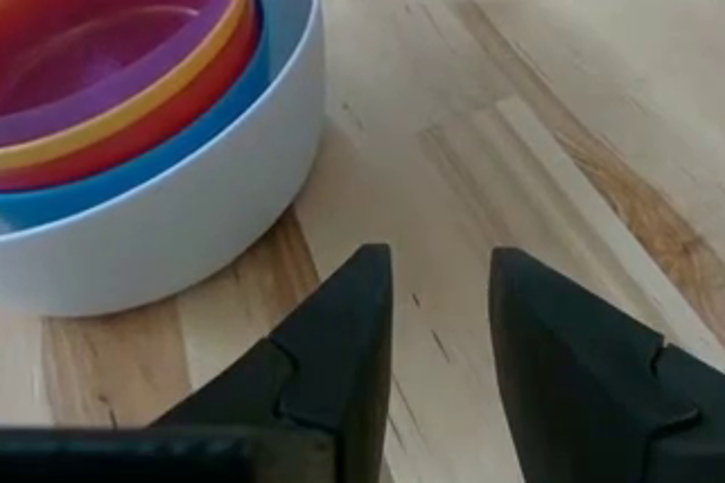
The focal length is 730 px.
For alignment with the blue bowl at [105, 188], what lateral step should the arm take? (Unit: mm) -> left 84 mm
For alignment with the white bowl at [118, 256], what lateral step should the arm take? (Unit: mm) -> left 80 mm
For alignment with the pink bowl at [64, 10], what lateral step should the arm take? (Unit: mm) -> left 128 mm
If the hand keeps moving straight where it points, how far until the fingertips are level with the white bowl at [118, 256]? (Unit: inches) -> approx. 3.1 in
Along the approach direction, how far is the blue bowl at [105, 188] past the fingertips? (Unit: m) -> approx. 0.086 m
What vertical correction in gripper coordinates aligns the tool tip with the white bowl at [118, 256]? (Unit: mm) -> down 34 mm
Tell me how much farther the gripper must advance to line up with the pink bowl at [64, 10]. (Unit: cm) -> approx. 17.9 cm
